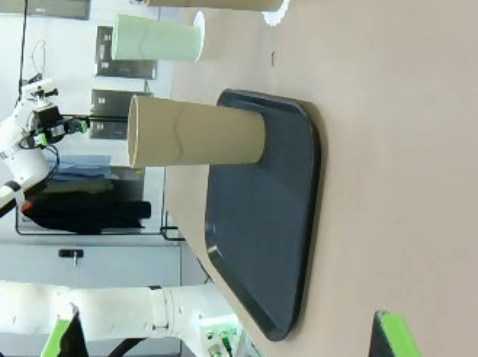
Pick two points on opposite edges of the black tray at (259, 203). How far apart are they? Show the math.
Real size ~ 26.2 cm
Opposite edges: (248, 311), (273, 96)
Size in the image = sqrt((273 - 248)**2 + (311 - 96)**2) = 216 px
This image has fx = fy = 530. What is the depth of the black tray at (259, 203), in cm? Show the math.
Depth = focal length * real size / size in the image = 530 * 26.2 / 216 = 64.3 cm
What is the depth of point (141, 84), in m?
4.322
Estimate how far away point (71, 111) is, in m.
4.191
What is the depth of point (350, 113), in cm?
44.9
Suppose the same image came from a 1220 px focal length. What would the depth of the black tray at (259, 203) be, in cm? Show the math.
Depth = focal length * real size / size in the image = 1220 * 26.2 / 216 = 148.0 cm
